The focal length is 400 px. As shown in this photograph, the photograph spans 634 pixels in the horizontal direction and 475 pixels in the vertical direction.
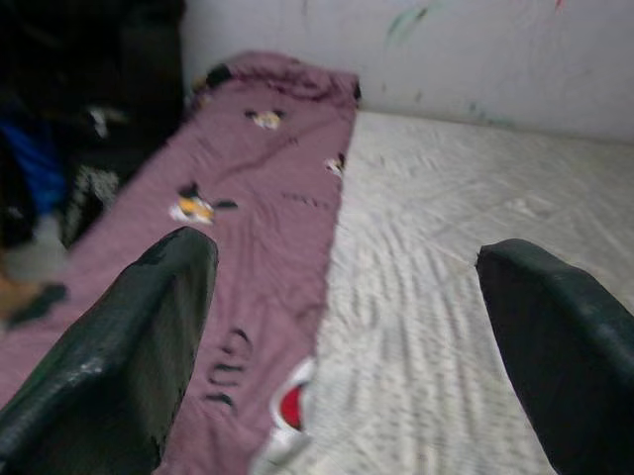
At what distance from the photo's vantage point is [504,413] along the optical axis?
1.639 feet

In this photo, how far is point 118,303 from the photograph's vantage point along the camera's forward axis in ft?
0.209

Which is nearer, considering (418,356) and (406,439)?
(406,439)

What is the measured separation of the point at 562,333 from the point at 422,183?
947 millimetres

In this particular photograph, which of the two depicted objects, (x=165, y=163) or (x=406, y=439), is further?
(x=165, y=163)

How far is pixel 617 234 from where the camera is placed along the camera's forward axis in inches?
34.48

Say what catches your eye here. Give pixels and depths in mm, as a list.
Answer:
- mattress (436, 267): 723 mm

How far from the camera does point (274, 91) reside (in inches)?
50.58

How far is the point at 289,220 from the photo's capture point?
0.767 meters

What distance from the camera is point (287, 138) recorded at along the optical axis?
1.045 m

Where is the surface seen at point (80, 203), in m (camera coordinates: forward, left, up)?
(1.093, 0.641, 0.079)

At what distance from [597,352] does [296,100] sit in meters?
1.281

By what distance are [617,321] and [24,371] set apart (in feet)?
1.830

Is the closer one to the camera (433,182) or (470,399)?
(470,399)

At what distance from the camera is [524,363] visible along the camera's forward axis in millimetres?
82

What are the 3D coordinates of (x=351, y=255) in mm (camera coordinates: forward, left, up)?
(729, -61, -42)

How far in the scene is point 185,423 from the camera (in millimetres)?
378

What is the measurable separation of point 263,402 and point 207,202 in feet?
1.489
